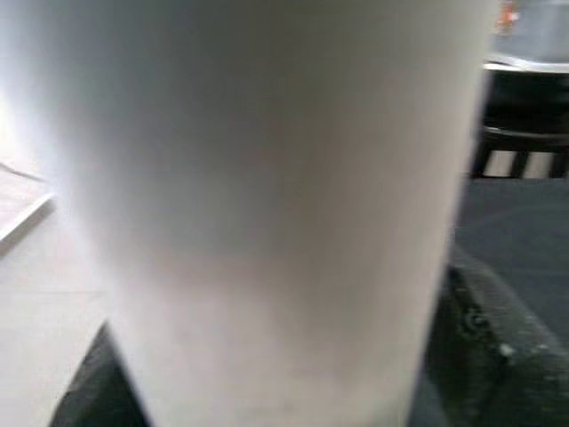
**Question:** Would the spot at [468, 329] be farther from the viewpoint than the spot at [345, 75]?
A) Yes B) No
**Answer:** A) Yes

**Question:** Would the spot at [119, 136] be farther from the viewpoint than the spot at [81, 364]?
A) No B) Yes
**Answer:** A) No

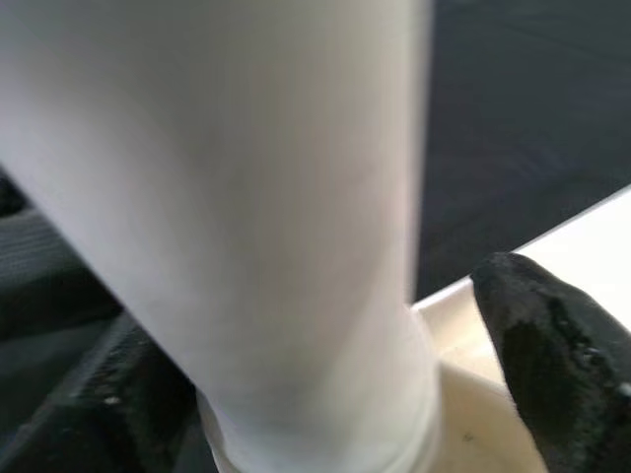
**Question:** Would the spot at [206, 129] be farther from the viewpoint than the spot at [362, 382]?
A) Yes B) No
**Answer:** B) No

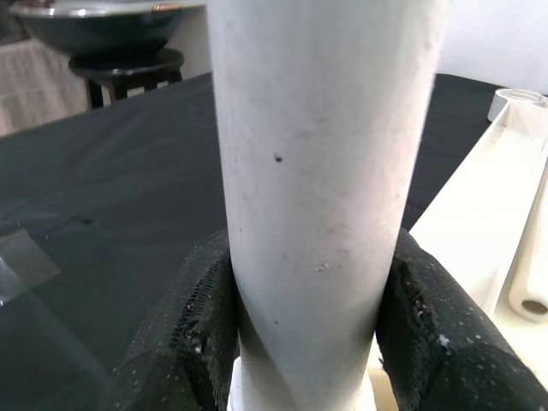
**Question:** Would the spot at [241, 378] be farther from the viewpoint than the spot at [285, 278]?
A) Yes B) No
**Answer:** A) Yes

